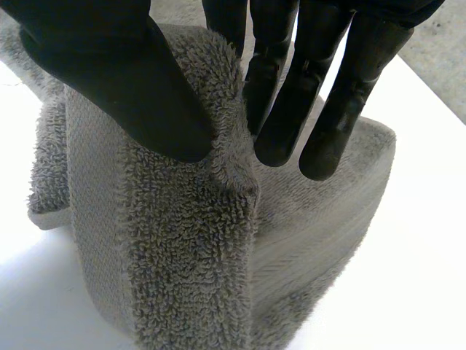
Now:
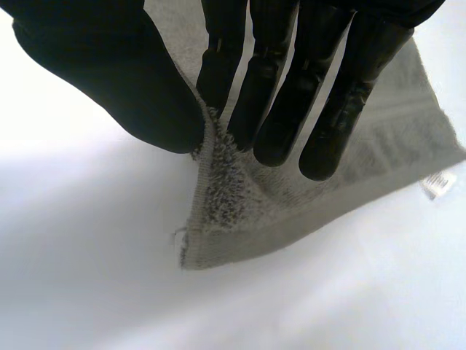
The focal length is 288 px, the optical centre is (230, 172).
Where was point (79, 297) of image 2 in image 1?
out of view
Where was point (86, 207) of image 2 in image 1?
out of view
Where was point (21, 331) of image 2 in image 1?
out of view
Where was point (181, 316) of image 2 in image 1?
out of view
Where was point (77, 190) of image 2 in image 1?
out of view
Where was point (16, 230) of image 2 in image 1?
out of view
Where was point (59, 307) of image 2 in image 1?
out of view
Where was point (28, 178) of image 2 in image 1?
out of view
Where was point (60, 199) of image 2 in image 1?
out of view
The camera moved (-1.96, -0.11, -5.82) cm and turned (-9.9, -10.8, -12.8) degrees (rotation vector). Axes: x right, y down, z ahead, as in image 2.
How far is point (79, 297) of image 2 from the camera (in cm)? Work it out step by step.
Same point in image 1: out of view, so can't triangulate
Depth by eye ≈ 21.0 cm
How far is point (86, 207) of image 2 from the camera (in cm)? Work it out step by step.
Same point in image 1: out of view, so can't triangulate
Depth by eye ≈ 22.1 cm
